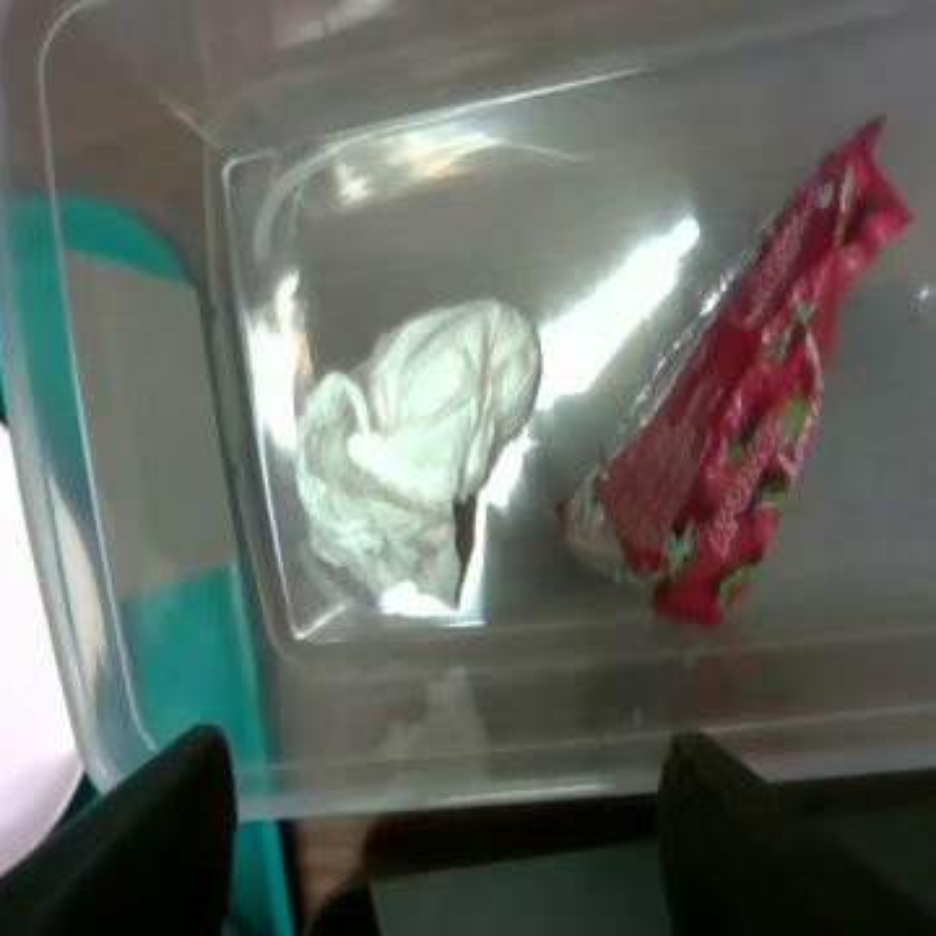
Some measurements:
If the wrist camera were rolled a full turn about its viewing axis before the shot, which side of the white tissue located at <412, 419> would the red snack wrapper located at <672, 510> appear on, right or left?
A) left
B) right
B)
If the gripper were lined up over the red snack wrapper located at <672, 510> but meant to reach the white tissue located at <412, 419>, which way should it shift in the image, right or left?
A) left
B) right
A)
